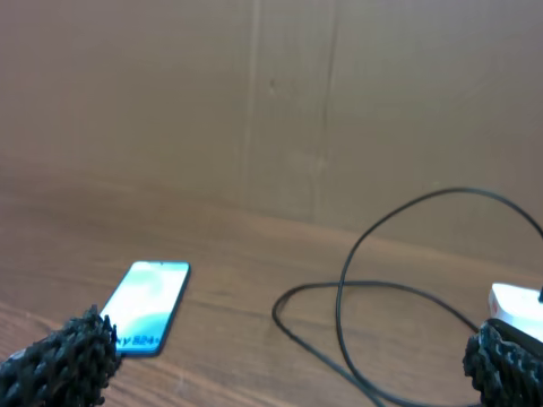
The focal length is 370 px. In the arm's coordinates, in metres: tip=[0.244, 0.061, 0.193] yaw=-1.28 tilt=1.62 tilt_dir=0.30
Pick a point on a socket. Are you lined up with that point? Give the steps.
Socket: pixel (531, 313)
Going straight down, the gripper lands: below the image
Error right in the image ≈ 0.249 m
Error up in the image ≈ 0.231 m
Image right, in the arm's axes = (cos(yaw), sin(yaw)) = (cos(-1.28), sin(-1.28)) = (0.287, -0.958)
Image up, in the arm's axes = (-sin(yaw), cos(yaw)) = (0.958, 0.287)
Move = error right · image right + error up · image up = 0.249 · (0.287, -0.958) + 0.231 · (0.958, 0.287) = (0.293, -0.172) m
Goal = tip + move = (0.244, 0.061) + (0.293, -0.172) = (0.537, -0.111) m
Length of the move = √(0.293² + (-0.172)²) = 0.340 m
Lined up (within 0.02 m)? 0.340 ≥ 0.02, so no
